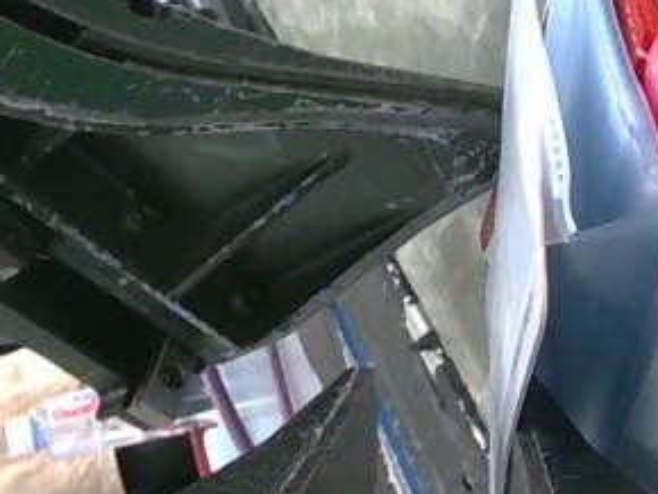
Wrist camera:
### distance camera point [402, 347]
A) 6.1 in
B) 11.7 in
B)

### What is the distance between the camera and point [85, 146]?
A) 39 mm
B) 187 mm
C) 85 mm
B)

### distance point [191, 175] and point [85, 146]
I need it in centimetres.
2.1 cm

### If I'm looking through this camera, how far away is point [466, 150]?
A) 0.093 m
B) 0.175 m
B)

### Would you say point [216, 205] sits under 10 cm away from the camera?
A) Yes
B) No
B)

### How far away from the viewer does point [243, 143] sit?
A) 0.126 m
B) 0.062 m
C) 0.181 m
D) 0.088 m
C)

